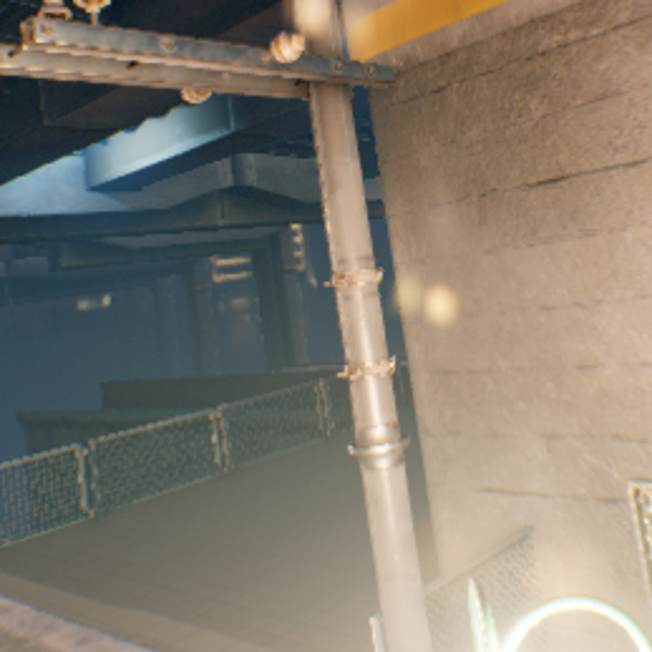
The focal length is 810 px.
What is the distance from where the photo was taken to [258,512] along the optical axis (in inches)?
477

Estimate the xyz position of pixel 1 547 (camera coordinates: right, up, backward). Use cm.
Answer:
(-457, -299, -1264)

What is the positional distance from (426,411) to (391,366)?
213 cm

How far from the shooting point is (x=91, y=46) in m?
2.81

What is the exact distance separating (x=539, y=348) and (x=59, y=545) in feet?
29.9

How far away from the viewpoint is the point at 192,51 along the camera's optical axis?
310cm

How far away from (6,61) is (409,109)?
3.32 metres

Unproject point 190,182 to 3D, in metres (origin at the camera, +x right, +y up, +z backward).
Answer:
(-5.30, 5.81, -31.67)

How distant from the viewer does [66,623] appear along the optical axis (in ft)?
29.2

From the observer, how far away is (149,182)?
29193mm

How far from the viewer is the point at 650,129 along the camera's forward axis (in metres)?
4.38

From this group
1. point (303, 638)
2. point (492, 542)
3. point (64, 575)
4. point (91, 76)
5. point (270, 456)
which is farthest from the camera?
point (270, 456)

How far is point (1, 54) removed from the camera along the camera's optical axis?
9.51 feet

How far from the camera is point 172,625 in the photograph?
8502 mm

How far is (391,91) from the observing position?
18.9 feet

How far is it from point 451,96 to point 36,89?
53.2 feet

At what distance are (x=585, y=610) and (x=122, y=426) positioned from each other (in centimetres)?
2394

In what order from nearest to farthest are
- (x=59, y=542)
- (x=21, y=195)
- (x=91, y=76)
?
(x=91, y=76) → (x=59, y=542) → (x=21, y=195)

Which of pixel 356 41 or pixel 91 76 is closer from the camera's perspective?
pixel 91 76

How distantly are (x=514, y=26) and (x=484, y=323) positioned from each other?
1.99 meters

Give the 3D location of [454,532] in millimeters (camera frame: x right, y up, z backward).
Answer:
(922, -1389, -5959)

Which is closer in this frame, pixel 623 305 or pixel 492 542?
pixel 623 305
